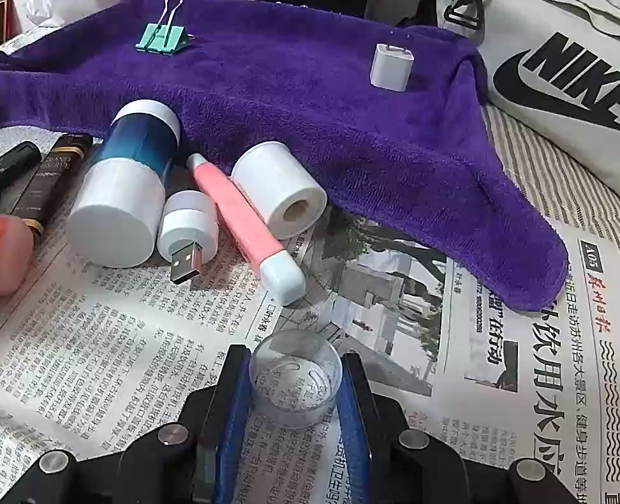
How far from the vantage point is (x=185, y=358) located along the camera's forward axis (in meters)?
0.122

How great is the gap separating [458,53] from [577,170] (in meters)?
0.134

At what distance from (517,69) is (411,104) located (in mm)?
101

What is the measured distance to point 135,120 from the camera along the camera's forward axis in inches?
5.99

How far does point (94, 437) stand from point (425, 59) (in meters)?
0.332

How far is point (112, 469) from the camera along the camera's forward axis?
65 millimetres

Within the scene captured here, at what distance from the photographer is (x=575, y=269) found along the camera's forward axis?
6.70 inches

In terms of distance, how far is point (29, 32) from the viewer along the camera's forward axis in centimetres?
35.5

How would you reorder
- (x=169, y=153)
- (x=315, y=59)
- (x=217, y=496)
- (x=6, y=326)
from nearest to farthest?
(x=217, y=496)
(x=6, y=326)
(x=169, y=153)
(x=315, y=59)

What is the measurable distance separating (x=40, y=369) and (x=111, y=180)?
72 mm

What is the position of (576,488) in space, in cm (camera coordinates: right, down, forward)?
(9.9, 8.4, 9.9)

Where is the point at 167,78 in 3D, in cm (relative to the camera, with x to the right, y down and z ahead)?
(-10.0, -12.5, 24.8)

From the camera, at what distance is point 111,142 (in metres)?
0.142

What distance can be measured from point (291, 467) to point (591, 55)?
1.031ft

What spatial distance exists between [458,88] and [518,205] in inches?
5.27

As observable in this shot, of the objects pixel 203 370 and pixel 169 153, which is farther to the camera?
pixel 169 153

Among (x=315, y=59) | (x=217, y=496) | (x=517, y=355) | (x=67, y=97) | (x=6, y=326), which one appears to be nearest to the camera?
(x=217, y=496)

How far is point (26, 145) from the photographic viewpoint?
0.173m

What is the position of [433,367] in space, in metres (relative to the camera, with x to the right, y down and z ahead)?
(0.045, 0.041, 0.132)

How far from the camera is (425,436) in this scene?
76 mm

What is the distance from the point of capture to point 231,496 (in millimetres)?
68

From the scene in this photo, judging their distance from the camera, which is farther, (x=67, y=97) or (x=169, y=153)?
(x=67, y=97)
